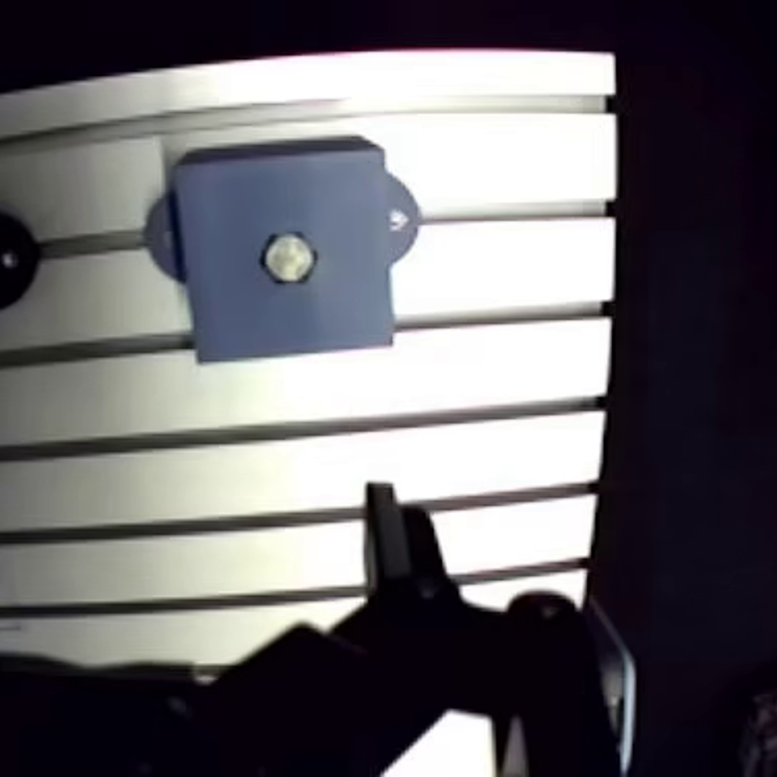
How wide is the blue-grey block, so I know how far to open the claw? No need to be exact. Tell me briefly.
It's about 7 centimeters across.
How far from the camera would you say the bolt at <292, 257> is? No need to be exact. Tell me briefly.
Looks like 28 centimeters.
